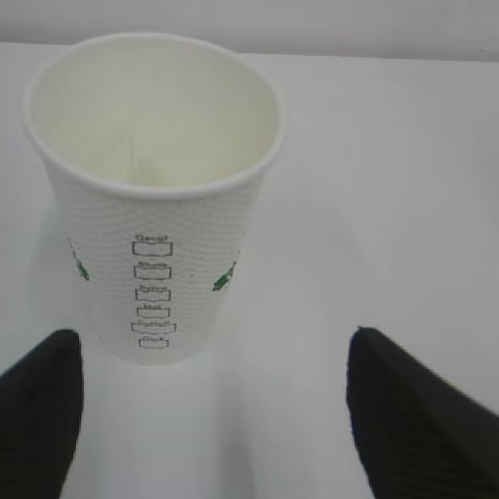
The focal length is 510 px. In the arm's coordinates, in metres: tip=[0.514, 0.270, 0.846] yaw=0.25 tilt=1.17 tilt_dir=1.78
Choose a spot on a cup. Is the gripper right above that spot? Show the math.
Cup: pixel (155, 199)
Where the gripper would land: below the image
Offset right in the image ≈ -0.017 m
Offset up in the image ≈ 0.037 m
Image right, in the arm's axes = (cos(yaw), sin(yaw)) = (cos(0.25), sin(0.25)) = (0.969, 0.247)
Image up, in the arm's axes = (-sin(yaw), cos(yaw)) = (-0.247, 0.969)
Move = offset right * image right + offset up * image up = -0.017 * (0.969, 0.247) + 0.037 * (-0.247, 0.969) = (-0.026, 0.032) m
New position = tip + move = (0.514, 0.270) + (-0.026, 0.032) = (0.488, 0.302) m
Length of the move = sqrt((-0.026)^2 + 0.032^2) = 0.041 m
Lined up (within 0.02 m)? 0.041 >= 0.02, so no
